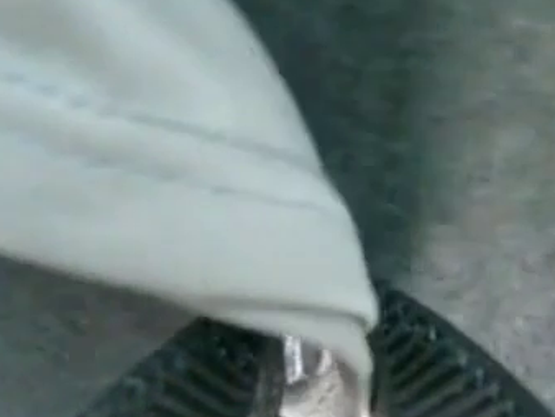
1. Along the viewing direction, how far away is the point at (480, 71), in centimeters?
Its depth is about 10.4 cm.
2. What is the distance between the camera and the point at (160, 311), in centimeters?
Maybe 13.6 cm.
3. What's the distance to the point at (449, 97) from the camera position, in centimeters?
10.6 cm or so.
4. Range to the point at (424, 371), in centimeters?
10.2 cm.
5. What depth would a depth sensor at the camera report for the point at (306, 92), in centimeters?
Somewhere near 11.3 cm.
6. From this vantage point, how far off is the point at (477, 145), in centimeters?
Approximately 10.9 cm.
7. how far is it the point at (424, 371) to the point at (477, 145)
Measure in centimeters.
It comes to 3.4 cm.
